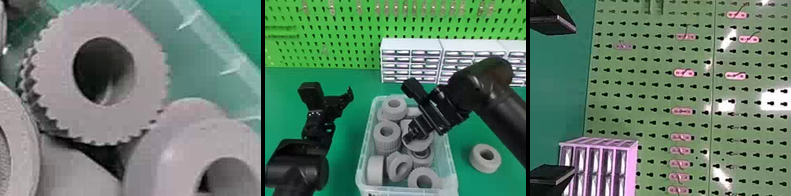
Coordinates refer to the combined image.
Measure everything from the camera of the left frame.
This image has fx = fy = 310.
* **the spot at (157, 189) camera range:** 17cm.
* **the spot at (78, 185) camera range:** 22cm.
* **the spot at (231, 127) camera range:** 20cm.
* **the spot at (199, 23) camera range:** 22cm.
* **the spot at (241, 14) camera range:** 44cm.
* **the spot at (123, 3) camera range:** 24cm.
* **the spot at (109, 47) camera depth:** 24cm.
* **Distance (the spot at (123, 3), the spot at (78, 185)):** 14cm.
